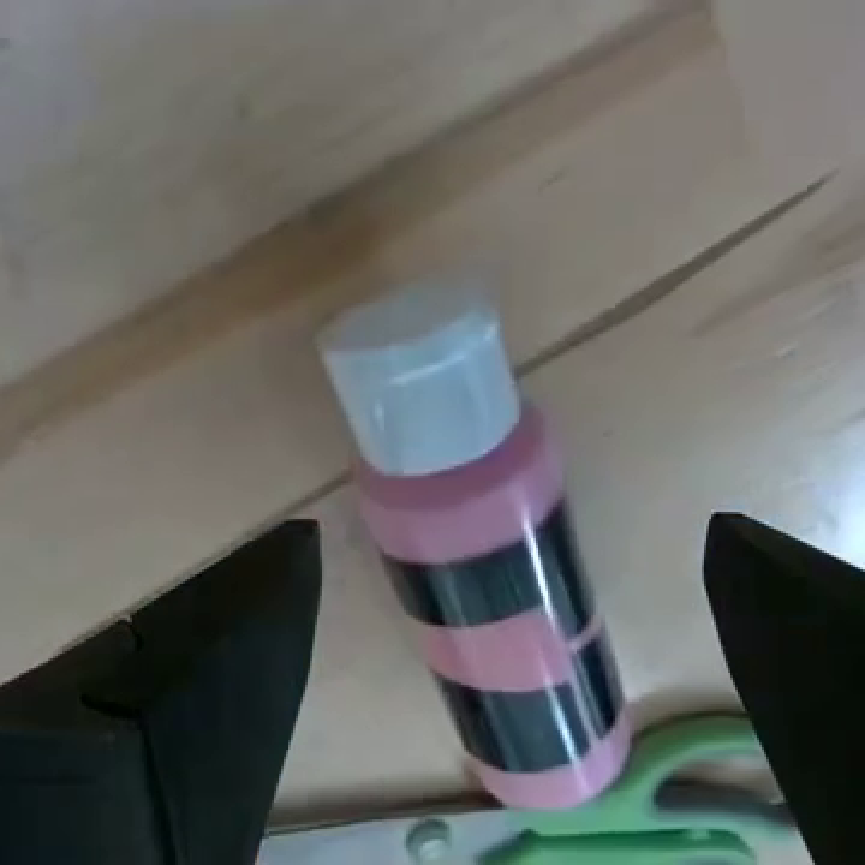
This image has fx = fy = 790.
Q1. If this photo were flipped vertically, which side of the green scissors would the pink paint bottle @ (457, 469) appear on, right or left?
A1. left

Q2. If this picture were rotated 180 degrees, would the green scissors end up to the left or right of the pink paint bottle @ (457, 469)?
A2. left

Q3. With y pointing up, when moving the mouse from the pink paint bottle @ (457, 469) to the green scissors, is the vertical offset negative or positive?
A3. negative

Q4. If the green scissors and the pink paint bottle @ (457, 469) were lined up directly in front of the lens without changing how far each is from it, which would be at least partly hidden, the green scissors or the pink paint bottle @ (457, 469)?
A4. the green scissors

